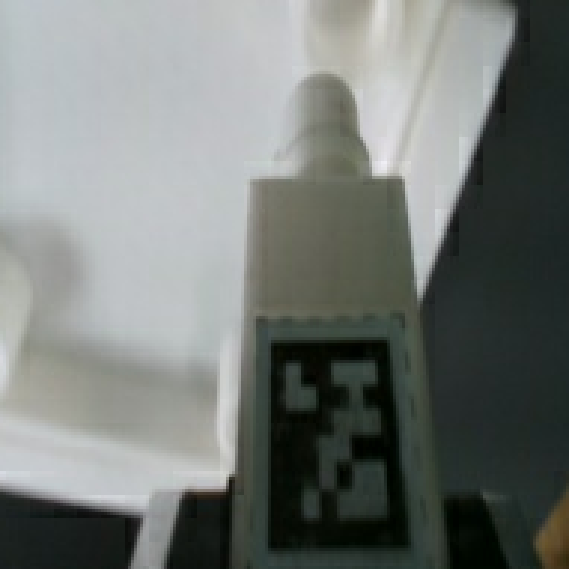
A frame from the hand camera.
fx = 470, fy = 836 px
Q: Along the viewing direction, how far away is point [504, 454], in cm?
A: 26.2
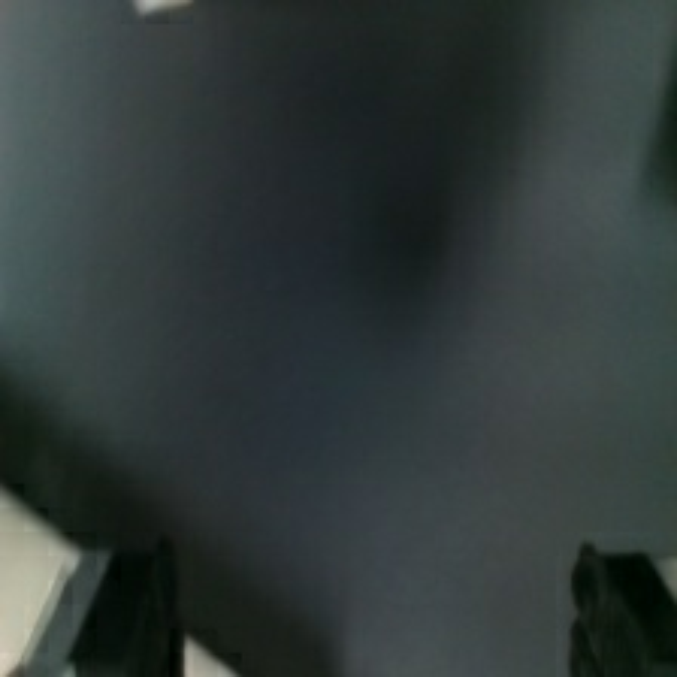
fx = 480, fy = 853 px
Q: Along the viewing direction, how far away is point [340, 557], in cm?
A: 14.1
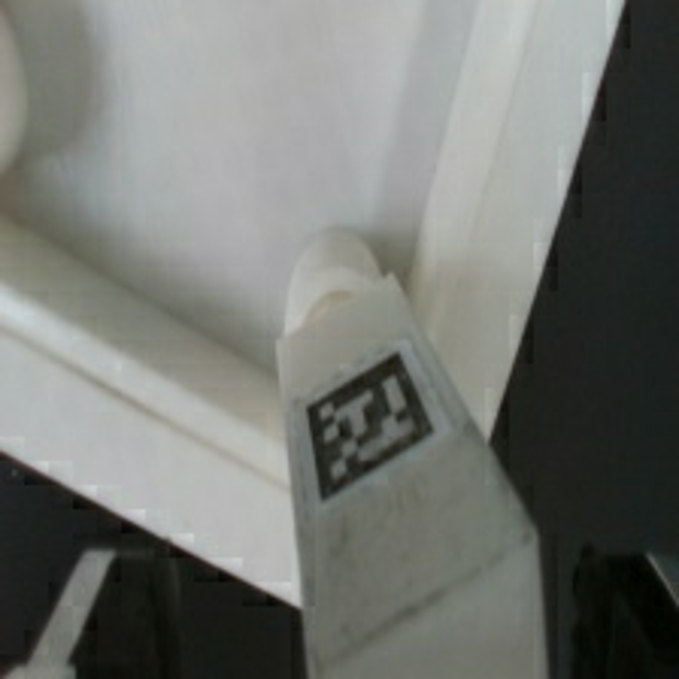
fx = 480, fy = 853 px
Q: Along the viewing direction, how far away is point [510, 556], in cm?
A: 6.0
